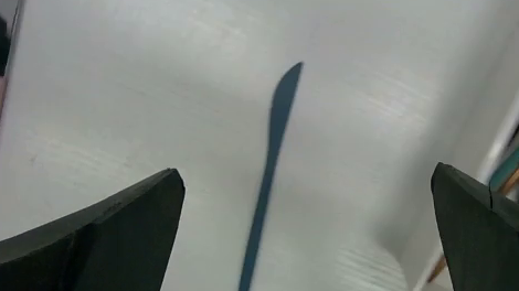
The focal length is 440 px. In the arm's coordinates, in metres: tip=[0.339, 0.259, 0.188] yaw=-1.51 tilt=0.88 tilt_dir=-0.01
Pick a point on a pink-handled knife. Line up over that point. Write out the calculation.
Pink-handled knife: pixel (2, 21)
Where the gripper would land: (297, 147)
Offset right in the image ≈ -0.194 m
Offset up in the image ≈ 0.086 m
Image right, in the arm's axes = (cos(yaw), sin(yaw)) = (cos(-1.51), sin(-1.51)) = (0.061, -0.998)
Image up, in the arm's axes = (-sin(yaw), cos(yaw)) = (0.998, 0.061)
Move = offset right × image right + offset up × image up = -0.194 × (0.061, -0.998) + 0.086 × (0.998, 0.061) = (0.074, 0.199) m
Target = tip + move = (0.339, 0.259) + (0.074, 0.199) = (0.413, 0.458) m
Distance to move = √(0.074² + 0.199²) = 0.212 m
Already lined up (within 0.02 m)? 0.212 ≥ 0.02, so no
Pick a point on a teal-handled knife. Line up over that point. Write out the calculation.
Teal-handled knife: pixel (287, 87)
Where the gripper would land: (297, 147)
Offset right in the image ≈ -0.006 m
Offset up in the image ≈ 0.041 m
Image right, in the arm's axes = (cos(yaw), sin(yaw)) = (cos(-1.51), sin(-1.51)) = (0.061, -0.998)
Image up, in the arm's axes = (-sin(yaw), cos(yaw)) = (0.998, 0.061)
Move = offset right × image right + offset up × image up = -0.006 × (0.061, -0.998) + 0.041 × (0.998, 0.061) = (0.041, 0.008) m
Target = tip + move = (0.339, 0.259) + (0.041, 0.008) = (0.380, 0.267) m
Distance to move = √(0.041² + 0.008²) = 0.042 m
Already lined up (within 0.02 m)? 0.042 ≥ 0.02, so no
